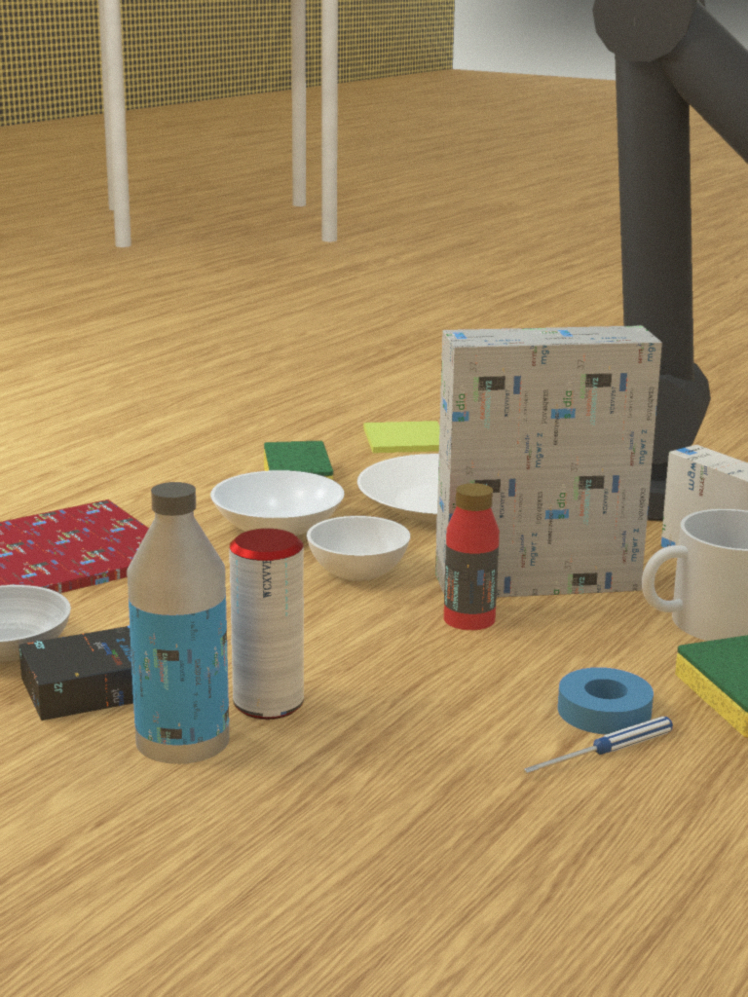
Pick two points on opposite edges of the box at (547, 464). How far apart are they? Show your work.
Actual span ≈ 23.3 cm
Endpoints: (544, 594), (552, 328)
Apparent span = √((552 − 544)² + (594 − 328)²) = 266 px
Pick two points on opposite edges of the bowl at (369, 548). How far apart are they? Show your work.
Actual span ≈ 8.4 cm
Endpoints: (311, 548), (406, 548)
Apparent span = 406 − 311 = 95 px
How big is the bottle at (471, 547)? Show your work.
Actual span ≈ 12.3 cm
Endpoints: (468, 630), (474, 483)
Apparent span = √((474 − 468)² + (630 − 483)²) = 147 px
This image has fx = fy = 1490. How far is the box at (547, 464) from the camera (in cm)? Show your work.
Depth = focal length × actual span / apparent span = 1490 × 23.3 / 266 = 130.5 cm
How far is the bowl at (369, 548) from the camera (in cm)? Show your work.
Depth = focal length × actual span / apparent span = 1490 × 8.4 / 95 = 131.7 cm
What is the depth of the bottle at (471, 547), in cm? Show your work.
Depth = focal length × actual span / apparent span = 1490 × 12.3 / 147 = 124.7 cm
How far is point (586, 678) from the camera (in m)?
1.126
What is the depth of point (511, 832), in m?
0.965
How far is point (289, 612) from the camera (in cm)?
107.1
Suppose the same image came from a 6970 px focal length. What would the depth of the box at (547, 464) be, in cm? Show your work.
Depth = focal length × actual span / apparent span = 6970 × 23.3 / 266 = 610.5 cm
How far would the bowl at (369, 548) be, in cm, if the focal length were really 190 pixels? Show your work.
Depth = focal length × actual span / apparent span = 190 × 8.4 / 95 = 16.8 cm
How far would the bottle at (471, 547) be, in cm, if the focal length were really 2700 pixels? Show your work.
Depth = focal length × actual span / apparent span = 2700 × 12.3 / 147 = 225.9 cm
